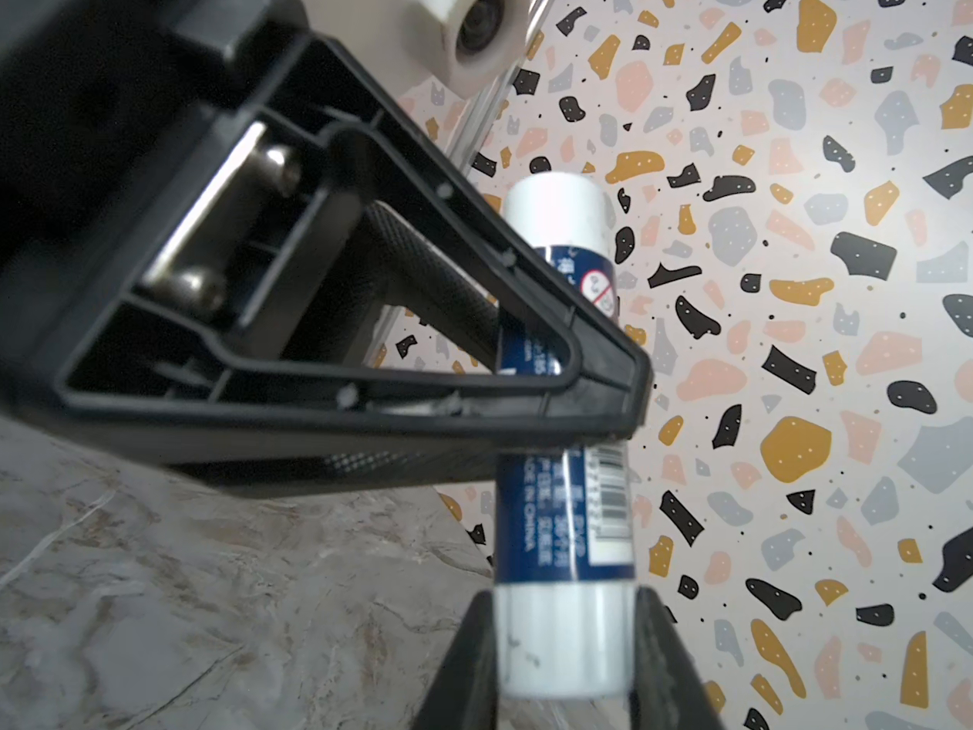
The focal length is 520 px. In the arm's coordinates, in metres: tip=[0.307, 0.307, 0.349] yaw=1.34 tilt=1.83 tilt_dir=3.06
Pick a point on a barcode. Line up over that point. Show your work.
Barcode: at (610, 528)
Going straight down, the gripper lands at: (558, 617)
Offset right in the image ≈ -0.003 m
Offset up in the image ≈ -0.006 m (as if seen from straight overhead; perspective puts the point's pixel above the landing spot)
Image right, in the arm's axes = (cos(yaw), sin(yaw)) = (cos(1.34), sin(1.34)) = (0.229, 0.973)
Image up, in the arm's axes = (-sin(yaw), cos(yaw)) = (-0.973, 0.229)
Move = offset right * image right + offset up * image up = -0.003 * (0.229, 0.973) + (-0.006) * (-0.973, 0.229) = (0.005, -0.004) m
Target = tip + move = (0.307, 0.307) + (0.005, -0.004) = (0.312, 0.303) m
Length of the move = sqrt(0.005^2 + (-0.004)^2) = 0.006 m
Lined up before moving (within 0.02 m)? 0.006 < 0.02, so yes
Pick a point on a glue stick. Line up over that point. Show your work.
Glue stick: at (563, 525)
Going straight down, the gripper lands at: (558, 617)
Offset right in the image ≈ -0.011 m
Offset up in the image ≈ -0.008 m (as if seen from straight overhead; perspective puts the point's pixel above the landing spot)
Image right, in the arm's axes = (cos(yaw), sin(yaw)) = (cos(1.34), sin(1.34)) = (0.229, 0.973)
Image up, in the arm's axes = (-sin(yaw), cos(yaw)) = (-0.973, 0.229)
Move = offset right * image right + offset up * image up = -0.011 * (0.229, 0.973) + (-0.008) * (-0.973, 0.229) = (0.005, -0.013) m
Target = tip + move = (0.307, 0.307) + (0.005, -0.013) = (0.312, 0.294) m
Length of the move = sqrt(0.005^2 + (-0.013)^2) = 0.014 m
Lined up before moving (within 0.02 m)? 0.014 < 0.02, so yes
